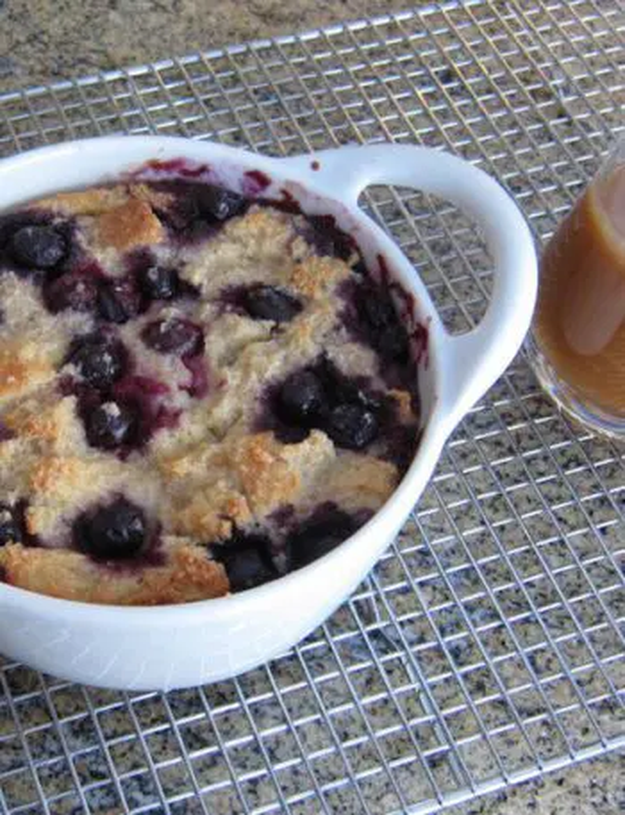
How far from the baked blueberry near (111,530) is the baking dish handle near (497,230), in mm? About 106 mm
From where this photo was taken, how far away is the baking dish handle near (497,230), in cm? About 44.5 cm
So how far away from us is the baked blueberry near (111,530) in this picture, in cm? About 41.7 cm
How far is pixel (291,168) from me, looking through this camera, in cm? About 46.9 cm
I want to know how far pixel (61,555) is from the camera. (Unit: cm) About 41.5 cm
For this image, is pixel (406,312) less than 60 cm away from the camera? Yep
